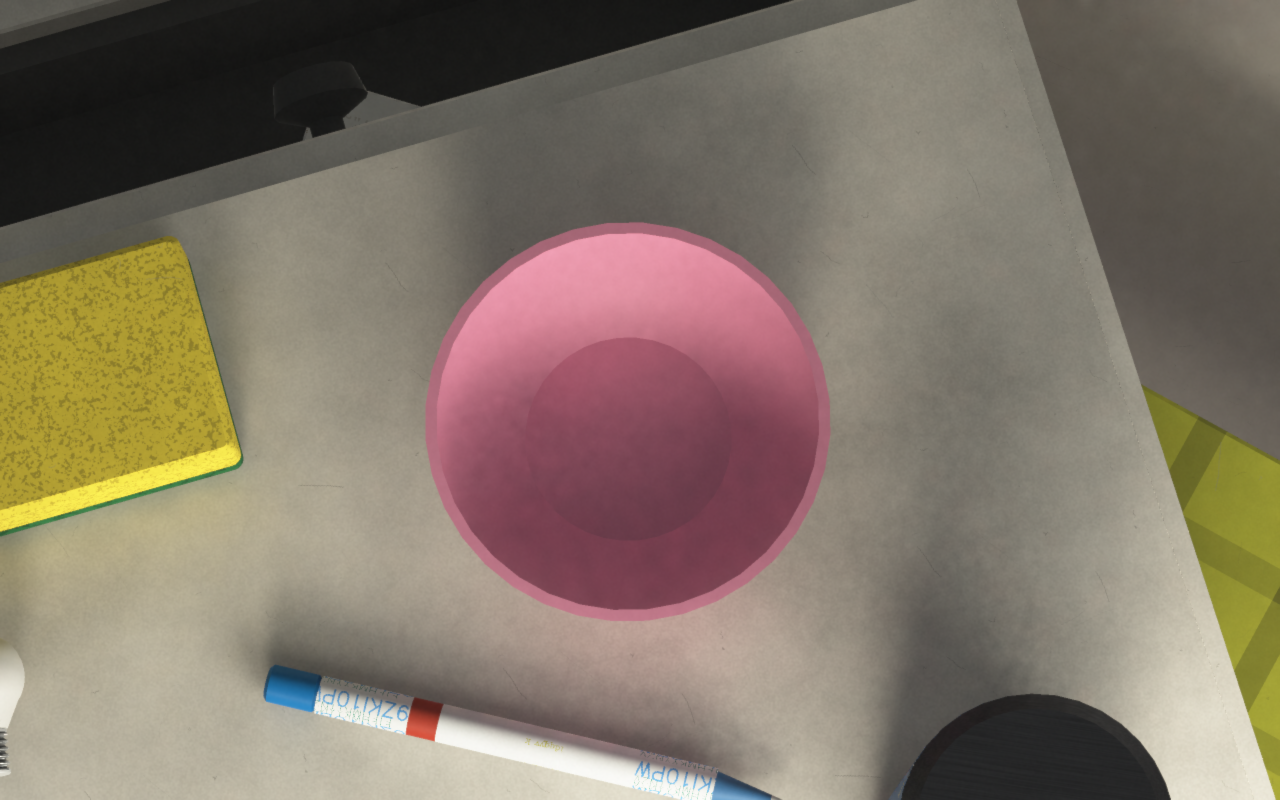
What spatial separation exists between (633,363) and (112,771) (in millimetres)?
178

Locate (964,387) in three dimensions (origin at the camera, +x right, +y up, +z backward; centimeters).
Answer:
(8.8, 0.3, -106.9)

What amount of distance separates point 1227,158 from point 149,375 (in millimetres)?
850

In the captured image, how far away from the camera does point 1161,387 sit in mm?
2248

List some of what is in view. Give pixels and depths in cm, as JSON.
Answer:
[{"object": "bowl", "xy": [627, 421], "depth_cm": 106.3}]

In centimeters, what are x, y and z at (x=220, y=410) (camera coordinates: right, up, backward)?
(-11.1, -0.3, -104.2)

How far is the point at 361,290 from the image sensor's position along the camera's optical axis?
3.524 feet

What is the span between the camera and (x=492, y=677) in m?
1.05

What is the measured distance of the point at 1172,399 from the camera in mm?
2260

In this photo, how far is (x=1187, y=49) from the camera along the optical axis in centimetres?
167.7

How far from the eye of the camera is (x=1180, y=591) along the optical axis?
105.8cm

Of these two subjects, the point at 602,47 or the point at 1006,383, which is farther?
the point at 602,47

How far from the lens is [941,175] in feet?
3.54

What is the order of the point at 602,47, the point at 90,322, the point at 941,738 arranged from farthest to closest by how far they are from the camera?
the point at 602,47, the point at 90,322, the point at 941,738

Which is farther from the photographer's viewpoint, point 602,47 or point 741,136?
point 602,47

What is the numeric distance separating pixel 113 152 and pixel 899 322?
0.31 meters

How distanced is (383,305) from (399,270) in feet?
0.04

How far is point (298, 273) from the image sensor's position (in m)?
1.07
